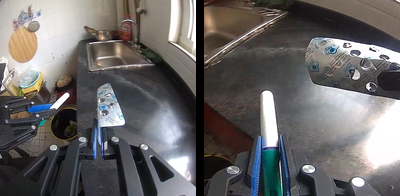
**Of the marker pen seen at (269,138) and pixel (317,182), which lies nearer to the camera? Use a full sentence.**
In the depth comparison of the marker pen seen at (269,138) and pixel (317,182), the closer one is pixel (317,182).

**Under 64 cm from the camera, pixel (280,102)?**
Yes

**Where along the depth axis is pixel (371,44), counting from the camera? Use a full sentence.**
Pixel (371,44) has a depth from the camera of 49.8 cm.

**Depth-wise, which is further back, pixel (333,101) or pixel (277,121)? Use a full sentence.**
Between pixel (333,101) and pixel (277,121), the greater distance from the camera belongs to pixel (333,101).

